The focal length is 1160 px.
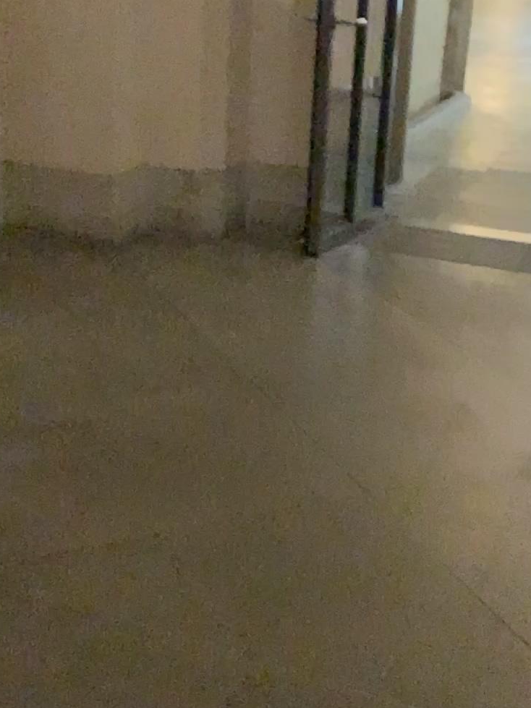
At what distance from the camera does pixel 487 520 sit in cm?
300

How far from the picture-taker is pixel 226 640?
2.49 meters

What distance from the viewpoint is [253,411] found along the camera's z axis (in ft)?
11.7

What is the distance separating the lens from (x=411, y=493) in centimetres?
312

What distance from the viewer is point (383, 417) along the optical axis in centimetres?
356

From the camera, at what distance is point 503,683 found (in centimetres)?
239

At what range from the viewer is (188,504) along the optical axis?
3021 millimetres

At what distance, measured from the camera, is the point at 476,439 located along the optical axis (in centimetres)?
344

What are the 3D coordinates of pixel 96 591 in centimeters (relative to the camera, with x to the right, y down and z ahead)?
(-38, 53, 264)

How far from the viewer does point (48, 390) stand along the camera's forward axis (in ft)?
11.9
